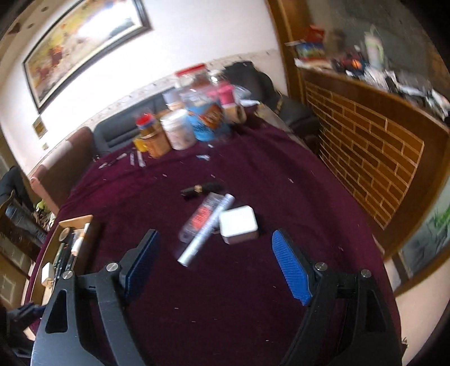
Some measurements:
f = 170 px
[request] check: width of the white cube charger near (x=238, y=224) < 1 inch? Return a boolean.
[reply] false
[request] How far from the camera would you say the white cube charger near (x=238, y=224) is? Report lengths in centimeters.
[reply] 24.4 centimeters from the camera.
